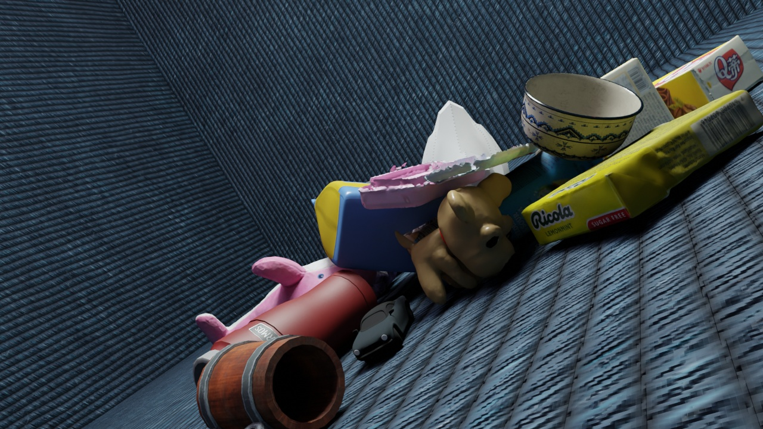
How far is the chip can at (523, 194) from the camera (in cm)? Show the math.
Edges: (405, 235), (603, 159)
Physical span across the view ≈ 23.7 cm
Apparent span = √((603 - 405)² + (235 - 159)²) = 212 px
Focal length ≈ 550 px
Distance = focal length × physical span / apparent span = 550 × 23.7 / 212 = 61.5 cm
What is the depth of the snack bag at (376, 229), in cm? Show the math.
Edges: (312, 202), (440, 202)
Physical span across the view ≈ 17.3 cm
Apparent span = 440 - 312 = 128 px
Distance = focal length × physical span / apparent span = 550 × 17.3 / 128 = 74.3 cm
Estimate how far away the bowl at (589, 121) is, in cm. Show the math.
Edges: (521, 108), (643, 108)
Physical span across the view ≈ 12.4 cm
Apparent span = 643 - 521 = 122 px
Distance = focal length × physical span / apparent span = 550 × 12.4 / 122 = 55.9 cm
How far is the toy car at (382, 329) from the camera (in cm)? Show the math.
Edges: (400, 296), (369, 362)
Physical span across the view ≈ 6.9 cm
Apparent span = √((400 - 369)² + (362 - 296)²) = 73 px
Distance = focal length × physical span / apparent span = 550 × 6.9 / 73 = 52.0 cm
